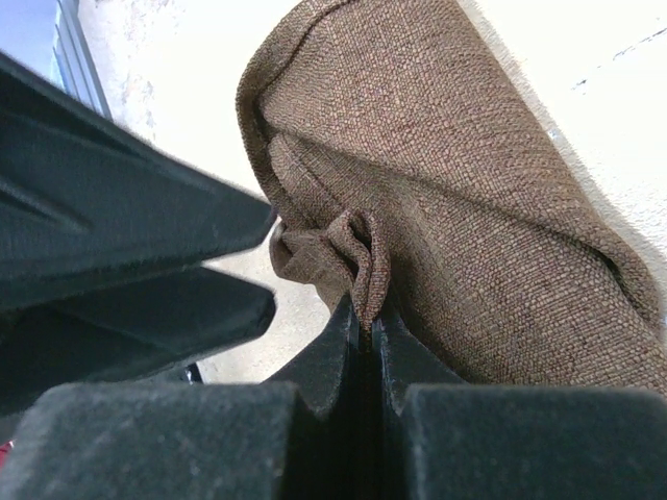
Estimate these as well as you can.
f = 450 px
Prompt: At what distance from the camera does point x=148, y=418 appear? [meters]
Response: approx. 0.034 m

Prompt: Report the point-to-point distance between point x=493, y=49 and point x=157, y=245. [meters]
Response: approx. 0.099 m

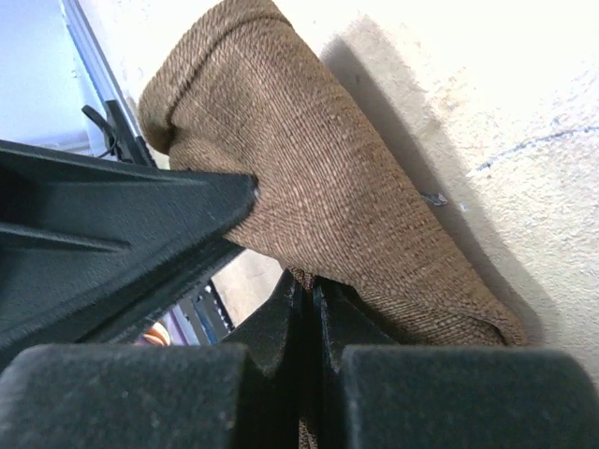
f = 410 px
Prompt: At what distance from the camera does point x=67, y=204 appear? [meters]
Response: approx. 0.117 m

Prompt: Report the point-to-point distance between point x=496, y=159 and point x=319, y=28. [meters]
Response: approx. 0.072 m

